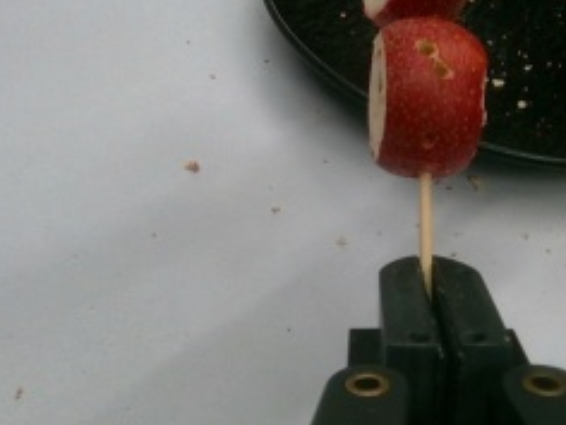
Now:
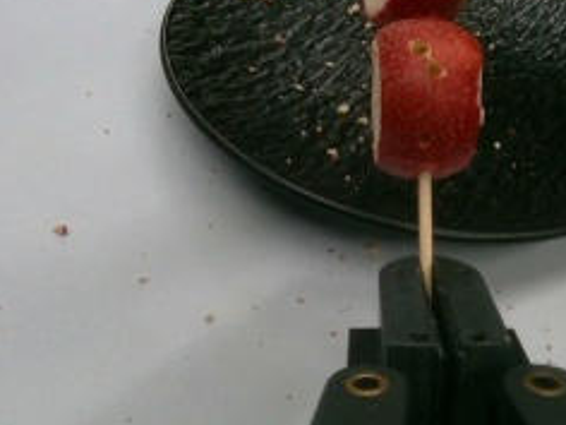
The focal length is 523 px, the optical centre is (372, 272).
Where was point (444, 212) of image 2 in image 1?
[546, 142]
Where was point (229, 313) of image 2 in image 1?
[357, 237]
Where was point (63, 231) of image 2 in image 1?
[195, 167]
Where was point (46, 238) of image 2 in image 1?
[181, 174]
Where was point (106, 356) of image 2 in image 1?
[257, 275]
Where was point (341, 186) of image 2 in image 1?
hidden
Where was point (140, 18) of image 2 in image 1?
out of view
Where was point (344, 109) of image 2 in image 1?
hidden
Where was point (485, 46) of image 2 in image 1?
out of view
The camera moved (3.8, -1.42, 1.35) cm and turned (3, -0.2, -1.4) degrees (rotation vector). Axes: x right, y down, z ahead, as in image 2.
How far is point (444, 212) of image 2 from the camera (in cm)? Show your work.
In image 1: (546, 142)
Lens distortion: small
Corrected for the turn = (546, 142) rotated by (-3, 0.2, 1.4) degrees = (549, 175)
Disparity in x = 549 - 444 = 105 px
Pixels from centre = 549 - 372 = 177 px
Depth = (focal length · move right - pixels from centre · move ahead) / disparity = (523 · 3.8 - 177 · 1.35) / 105 = (1987.4 - 238.95) / 105 = 1748.45 / 105 = 16.7 cm
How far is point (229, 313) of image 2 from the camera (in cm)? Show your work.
In image 1: (357, 237)
Lens distortion: small
Corrected for the turn = (357, 237) rotated by (-3, 0.2, 1.4) degrees = (359, 264)
Disparity in x = 359 - 229 = 130 px
Pixels from centre = 359 - 372 = -13 px
Depth = (focal length · move right - pixels from centre · move ahead) / disparity = (523 · 3.8 - (-13) · 1.35) / 130 = (1987.4 - (-17.55)) / 130 = 2004.95 / 130 = 15.4 cm
